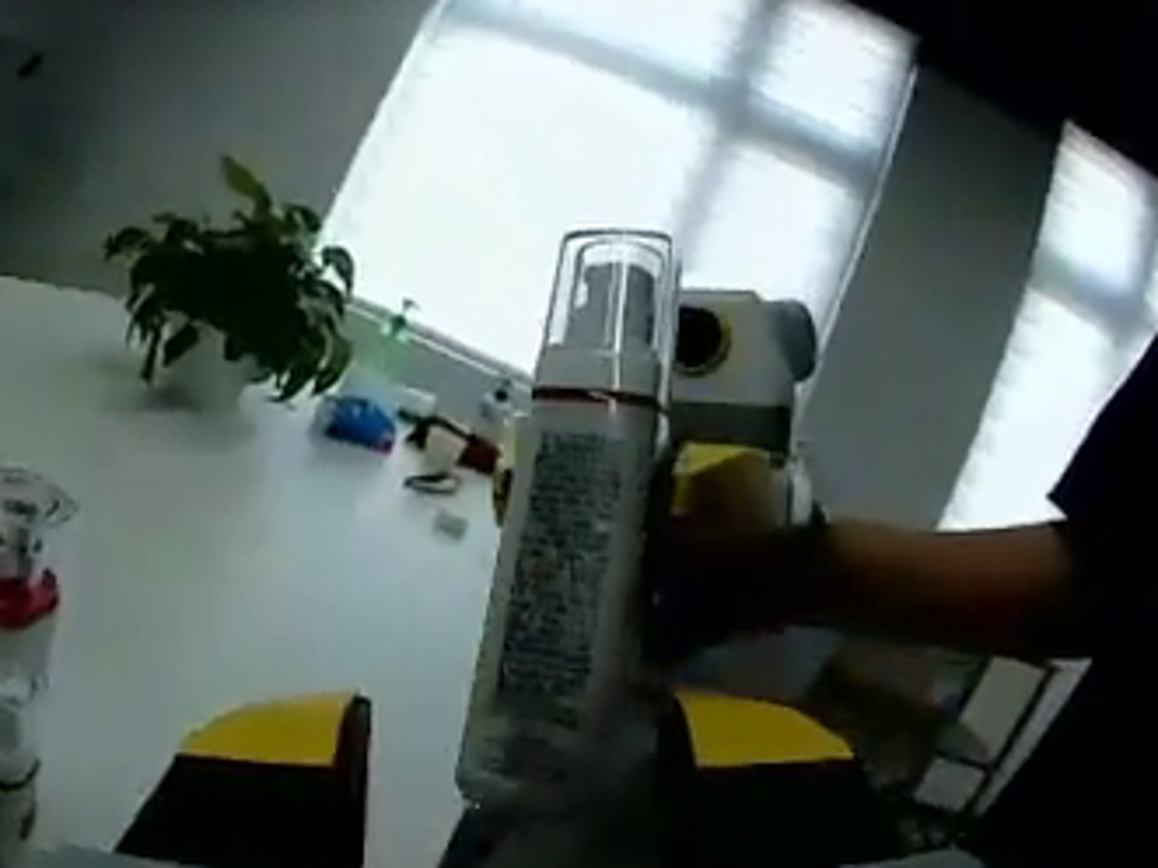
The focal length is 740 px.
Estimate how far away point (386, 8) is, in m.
2.61
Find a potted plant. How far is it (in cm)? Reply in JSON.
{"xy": [236, 299], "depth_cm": 99.0}
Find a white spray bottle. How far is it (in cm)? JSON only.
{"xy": [561, 642], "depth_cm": 12.6}
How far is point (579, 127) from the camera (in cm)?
253.5
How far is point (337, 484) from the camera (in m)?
1.01
